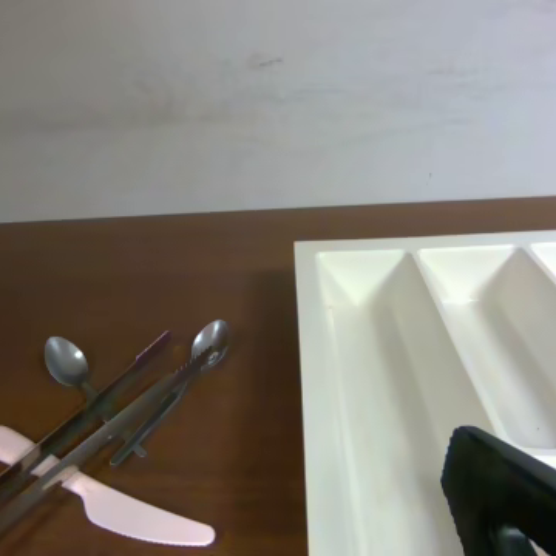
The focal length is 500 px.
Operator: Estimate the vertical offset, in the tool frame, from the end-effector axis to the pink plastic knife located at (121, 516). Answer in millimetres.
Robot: Down by 162mm
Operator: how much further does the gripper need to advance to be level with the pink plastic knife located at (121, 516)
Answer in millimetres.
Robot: Approximately 115mm
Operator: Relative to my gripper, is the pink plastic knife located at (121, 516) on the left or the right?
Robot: Left
